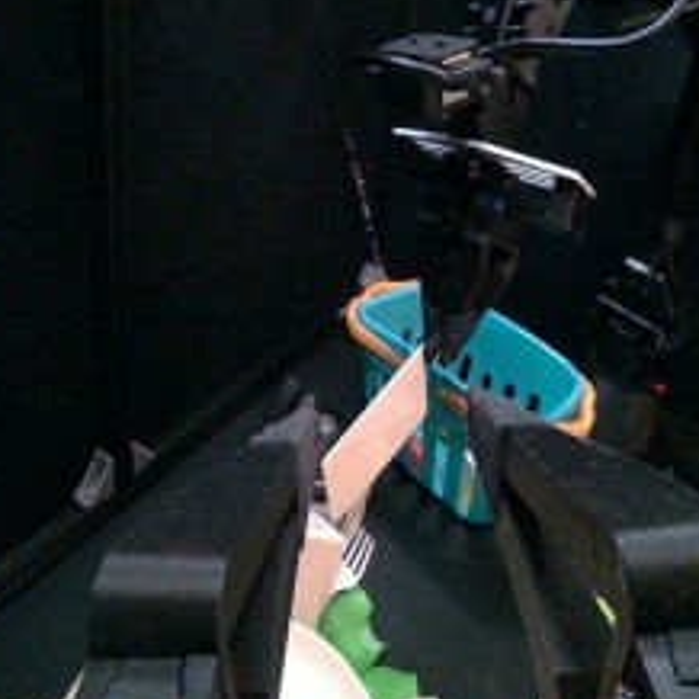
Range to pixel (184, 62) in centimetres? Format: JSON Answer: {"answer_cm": 42.9}
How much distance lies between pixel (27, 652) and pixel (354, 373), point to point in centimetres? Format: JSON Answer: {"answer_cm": 42.4}
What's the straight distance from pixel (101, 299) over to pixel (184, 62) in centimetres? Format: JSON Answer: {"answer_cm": 16.8}
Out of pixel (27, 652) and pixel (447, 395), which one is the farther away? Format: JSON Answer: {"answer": "pixel (447, 395)"}
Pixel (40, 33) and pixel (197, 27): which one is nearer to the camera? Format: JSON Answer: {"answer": "pixel (40, 33)"}
